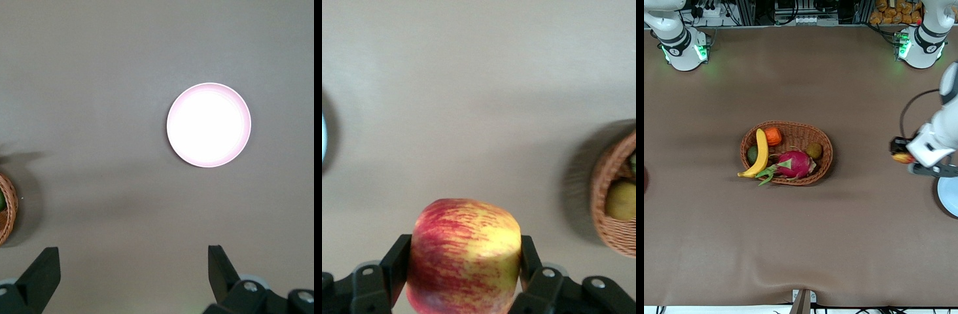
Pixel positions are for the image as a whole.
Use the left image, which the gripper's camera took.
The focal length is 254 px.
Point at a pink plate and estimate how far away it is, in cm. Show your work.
Location: (209, 124)
Opposite edges: (178, 155), (239, 95)
Apparent size = sqrt((239 - 178)^2 + (155 - 95)^2) = 86 px
Real size ≈ 19.7 cm
Distance from the camera = focal length * real size / apparent size = 254 * 19.7 / 86 = 58.2 cm
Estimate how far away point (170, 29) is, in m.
0.583
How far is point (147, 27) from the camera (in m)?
0.583
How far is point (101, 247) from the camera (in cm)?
65.8
